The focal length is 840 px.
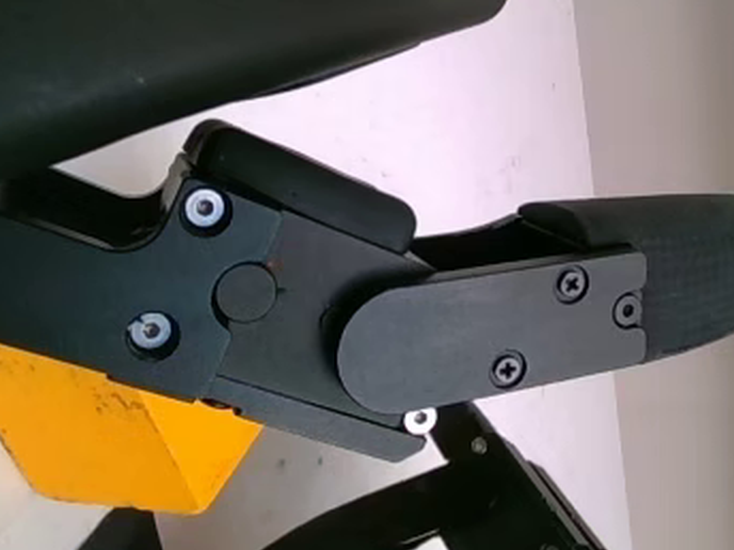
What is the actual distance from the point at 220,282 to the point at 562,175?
47.6 cm

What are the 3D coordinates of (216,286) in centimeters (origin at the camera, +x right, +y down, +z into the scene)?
(-1.4, 0.1, 8.2)

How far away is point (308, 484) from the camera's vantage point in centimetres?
29.0

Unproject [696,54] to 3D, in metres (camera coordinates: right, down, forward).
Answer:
(0.221, -0.148, 0.535)

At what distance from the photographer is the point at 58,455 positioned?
0.584ft

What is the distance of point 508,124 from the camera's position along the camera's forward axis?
17.44 inches

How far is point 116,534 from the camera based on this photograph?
21.3cm

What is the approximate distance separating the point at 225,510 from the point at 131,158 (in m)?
0.107

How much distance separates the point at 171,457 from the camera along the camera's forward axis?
16.5 centimetres

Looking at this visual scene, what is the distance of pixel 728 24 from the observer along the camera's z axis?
20.48 inches

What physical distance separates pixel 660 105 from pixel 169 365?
539mm

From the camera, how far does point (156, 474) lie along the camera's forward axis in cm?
17.0

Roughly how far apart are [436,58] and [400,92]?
40 millimetres

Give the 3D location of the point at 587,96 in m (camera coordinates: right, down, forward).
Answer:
(0.155, -0.125, 0.568)

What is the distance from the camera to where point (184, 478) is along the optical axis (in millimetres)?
168

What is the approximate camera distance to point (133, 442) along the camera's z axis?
0.167 meters
